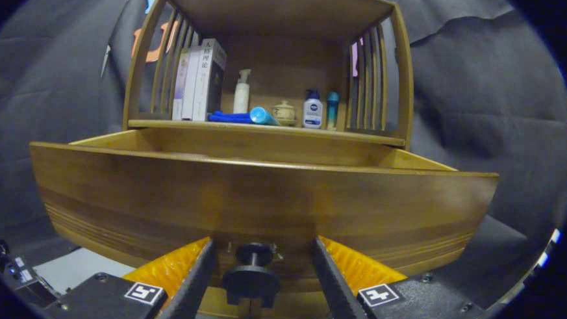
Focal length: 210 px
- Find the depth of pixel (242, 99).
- About 0.601 m
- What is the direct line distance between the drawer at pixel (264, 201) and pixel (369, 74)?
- About 0.526 m
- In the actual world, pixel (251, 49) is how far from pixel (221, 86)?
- About 0.180 m
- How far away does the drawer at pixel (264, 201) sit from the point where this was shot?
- About 0.133 m
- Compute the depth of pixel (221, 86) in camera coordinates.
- About 0.616 m
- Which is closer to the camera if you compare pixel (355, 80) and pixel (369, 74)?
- Pixel (369, 74)
